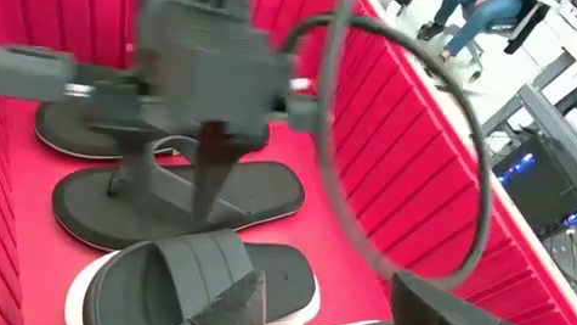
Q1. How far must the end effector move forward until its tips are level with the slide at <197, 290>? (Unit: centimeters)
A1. 17.8 centimeters

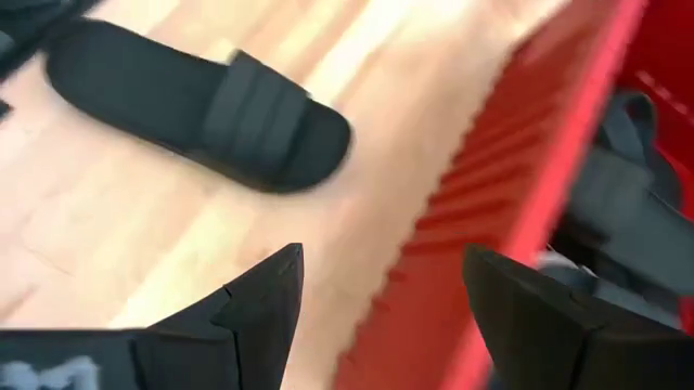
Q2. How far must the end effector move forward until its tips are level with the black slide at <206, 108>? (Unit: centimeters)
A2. 22.4 centimeters

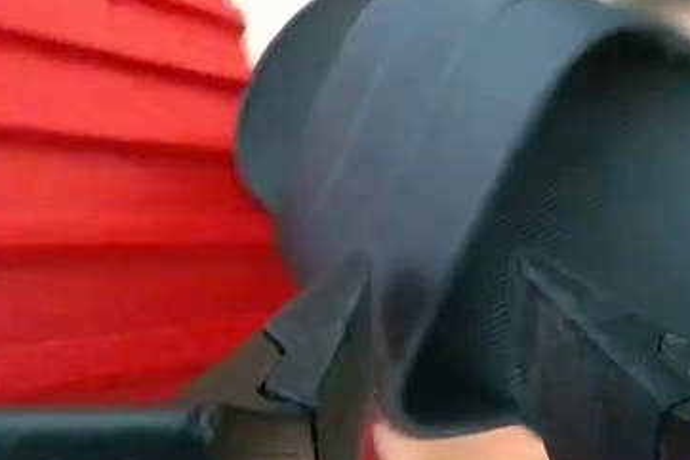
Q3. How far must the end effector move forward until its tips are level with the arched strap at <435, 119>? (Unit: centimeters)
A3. 2.9 centimeters

